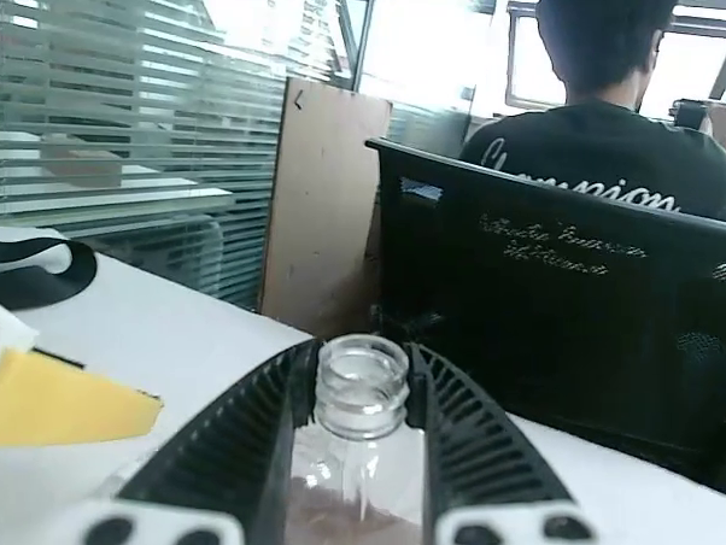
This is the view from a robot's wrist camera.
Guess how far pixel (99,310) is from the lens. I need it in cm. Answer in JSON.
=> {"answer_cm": 63.4}
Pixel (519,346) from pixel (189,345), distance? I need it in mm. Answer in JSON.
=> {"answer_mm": 354}
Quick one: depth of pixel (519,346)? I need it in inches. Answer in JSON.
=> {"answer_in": 23.8}
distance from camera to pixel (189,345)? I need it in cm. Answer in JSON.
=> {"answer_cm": 57.1}
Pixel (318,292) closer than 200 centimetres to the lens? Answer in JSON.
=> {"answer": true}
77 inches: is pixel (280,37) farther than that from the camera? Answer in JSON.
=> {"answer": false}
